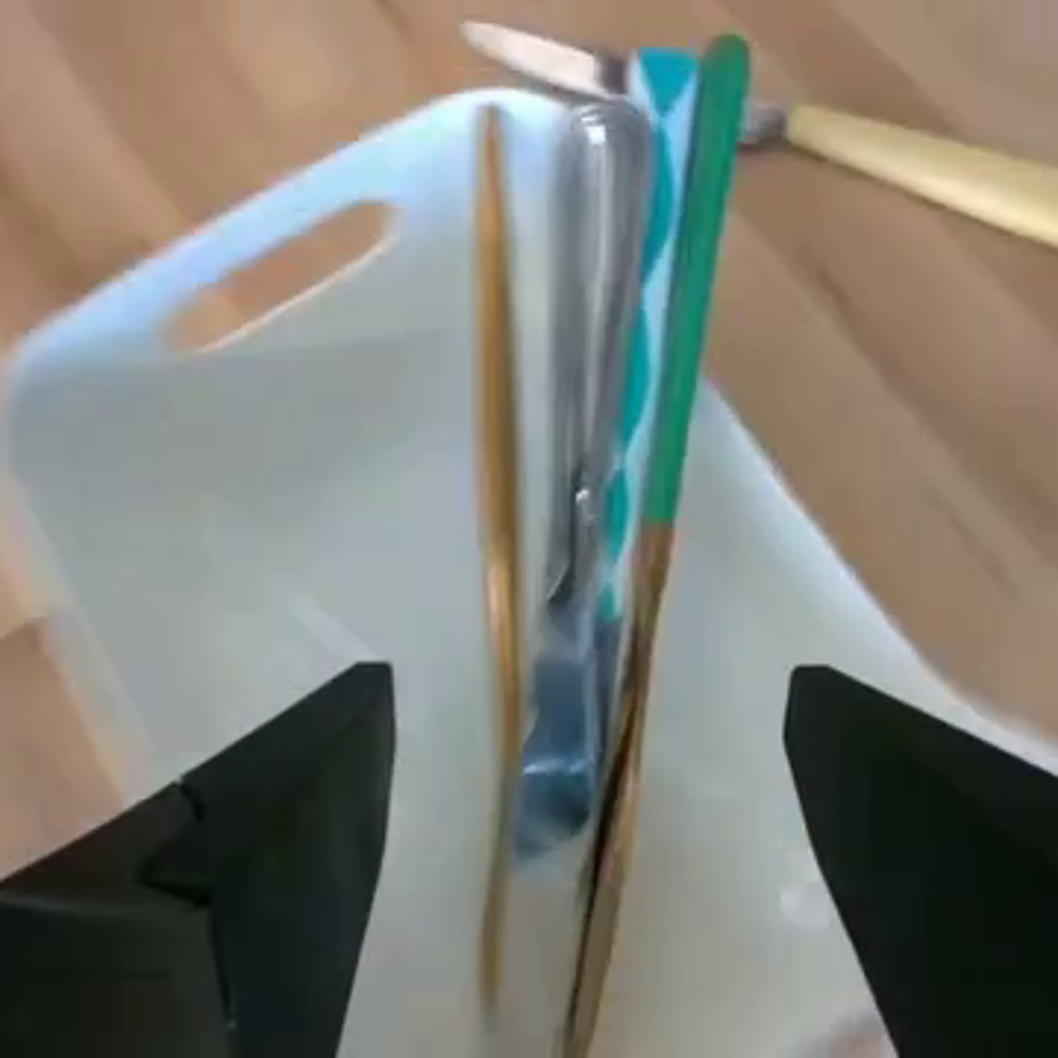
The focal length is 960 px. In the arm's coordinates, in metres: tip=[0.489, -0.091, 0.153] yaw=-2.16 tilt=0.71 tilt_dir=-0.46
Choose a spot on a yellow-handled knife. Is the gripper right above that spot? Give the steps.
Yellow-handled knife: at (971, 180)
Spot straight below the gripper: (612, 791)
Offset right in the picture: about 0.107 m
Offset up in the picture: about 0.163 m
Picture right, in the arm's axes = (cos(yaw), sin(yaw)) = (cos(-2.16), sin(-2.16)) = (-0.556, -0.831)
Picture up, in the arm's axes = (-sin(yaw), cos(yaw)) = (0.831, -0.556)
Move = offset right * picture right + offset up * picture up = 0.107 * (-0.556, -0.831) + 0.163 * (0.831, -0.556) = (0.076, -0.180) m
New position = tip + move = (0.489, -0.091) + (0.076, -0.180) = (0.565, -0.271) m
Length of the move = sqrt(0.076^2 + (-0.180)^2) = 0.195 m
Lined up (within 0.02 m)? 0.195 >= 0.02, so no
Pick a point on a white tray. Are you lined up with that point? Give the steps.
White tray: at (195, 442)
Spot straight below the gripper: (612, 791)
Offset right in the picture: about -0.097 m
Offset up in the picture: about 0.082 m
Picture right, in the arm's axes = (cos(yaw), sin(yaw)) = (cos(-2.16), sin(-2.16)) = (-0.556, -0.831)
Picture up, in the arm's axes = (-sin(yaw), cos(yaw)) = (0.831, -0.556)
Move = offset right * picture right + offset up * picture up = -0.097 * (-0.556, -0.831) + 0.082 * (0.831, -0.556) = (0.122, 0.035) m
New position = tip + move = (0.489, -0.091) + (0.122, 0.035) = (0.611, -0.056) m
Length of the move = sqrt(0.122^2 + 0.035^2) = 0.127 m
Lined up (within 0.02 m)? 0.127 >= 0.02, so no
